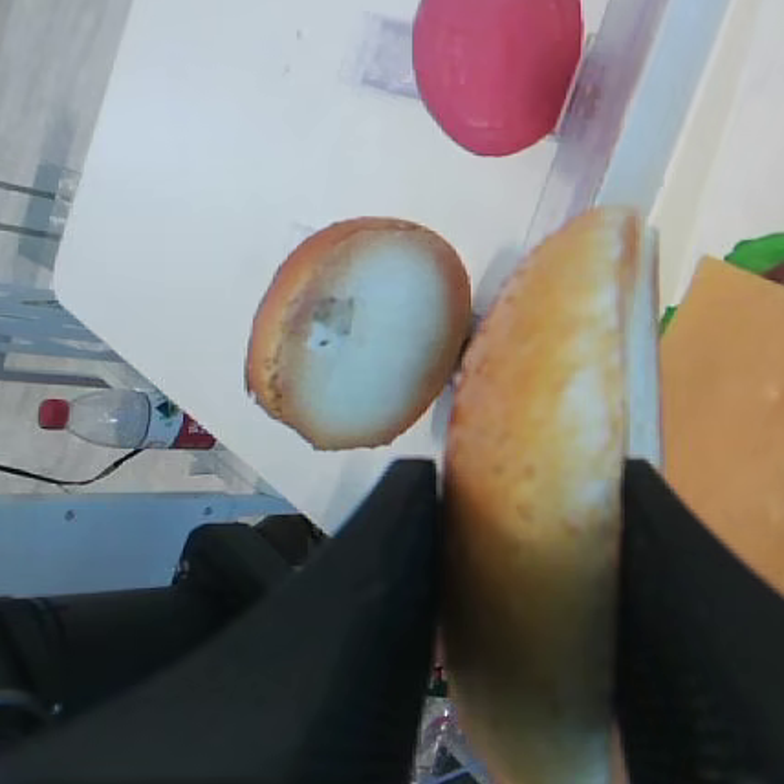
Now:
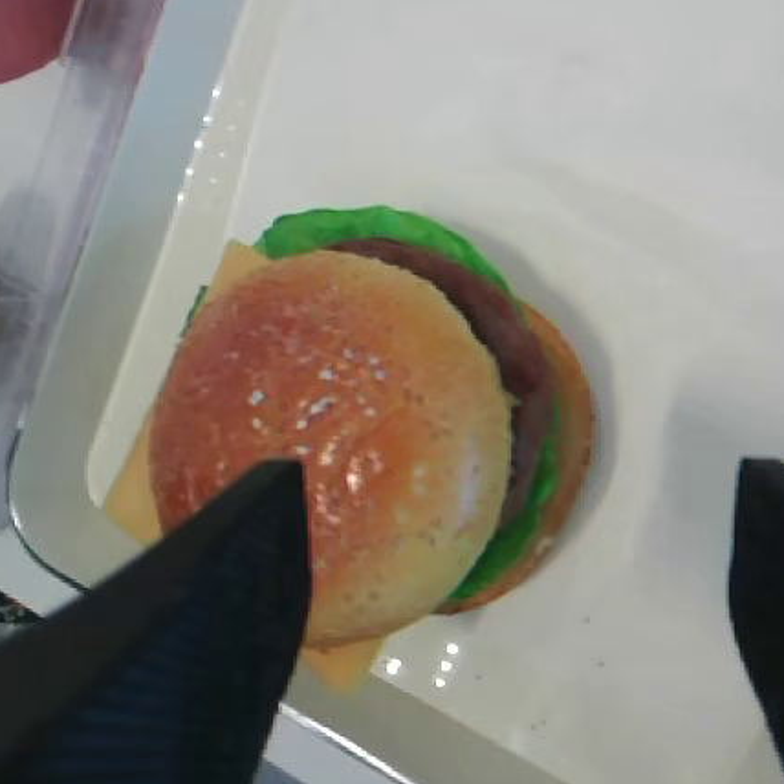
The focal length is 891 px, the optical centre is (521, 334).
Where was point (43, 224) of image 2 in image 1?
hidden
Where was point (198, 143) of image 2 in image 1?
[656, 197]
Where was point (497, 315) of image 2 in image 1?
out of view
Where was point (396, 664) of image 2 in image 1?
out of view
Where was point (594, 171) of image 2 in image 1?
out of view
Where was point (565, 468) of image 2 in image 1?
out of view
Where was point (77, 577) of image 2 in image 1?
hidden
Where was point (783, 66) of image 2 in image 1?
out of view
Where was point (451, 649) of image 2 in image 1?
out of view
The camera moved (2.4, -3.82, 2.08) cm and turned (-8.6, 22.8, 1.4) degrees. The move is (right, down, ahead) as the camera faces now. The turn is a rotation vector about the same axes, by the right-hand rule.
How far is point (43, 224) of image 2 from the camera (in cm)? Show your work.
In image 1: hidden, so can't triangulate
Depth by eye ~ 32.2 cm
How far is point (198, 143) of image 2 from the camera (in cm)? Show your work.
In image 1: (656, 197)
Lens distortion: small
Corrected for the turn = (656, 197) rotated by (8.6, -22.8, -1.4) degrees = (288, 51)
Disparity in y = 51 - 143 = -92 px
Pixels from centre = 51 - 334 = -283 px
Depth = (focal length * move down - pixels from centre * move ahead) / disparity = (891 * (-3.82) - (-283) * 2.08) / (-92) = (-3403.62 - (-588.64)) / (-92) = -2814.98 / (-92) = 30.6 cm
